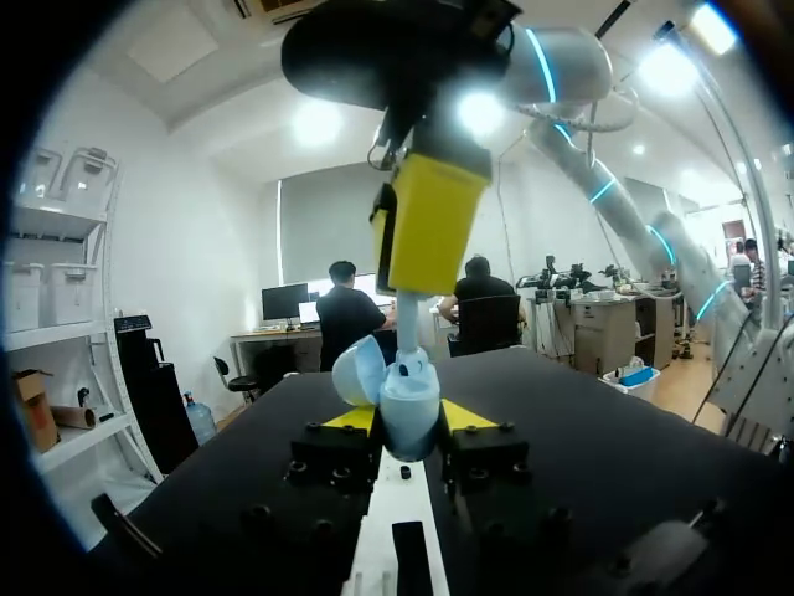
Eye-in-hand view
the lid broader than 0.01 m
Options: No | Yes
Answer:
Yes
At what distance from the camera does the lid appear?
Options: 0.19 m | 0.10 m | 0.37 m | 0.05 m
Answer:
0.10 m
